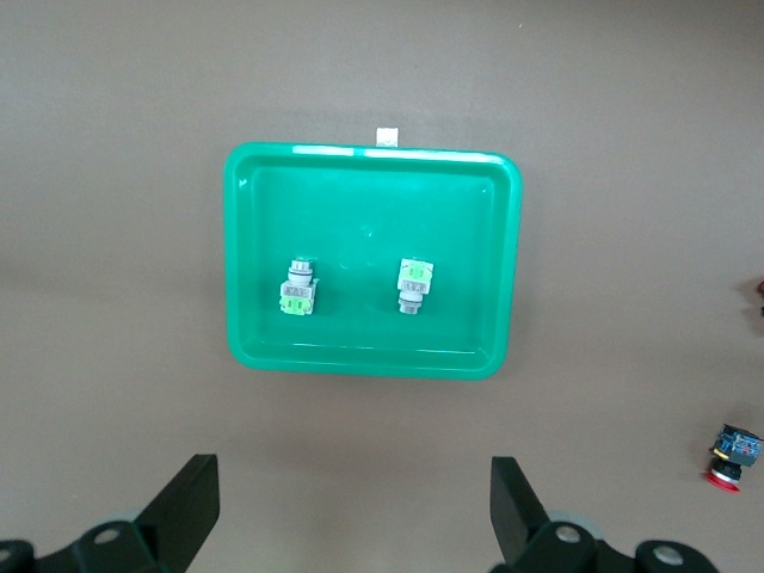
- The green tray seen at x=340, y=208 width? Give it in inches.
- 13.0 inches.
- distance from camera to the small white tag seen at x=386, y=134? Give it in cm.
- 53.0 centimetres.
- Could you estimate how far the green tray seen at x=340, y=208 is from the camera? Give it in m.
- 0.548 metres.
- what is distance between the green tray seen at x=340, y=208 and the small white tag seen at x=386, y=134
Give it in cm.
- 10.0 centimetres.
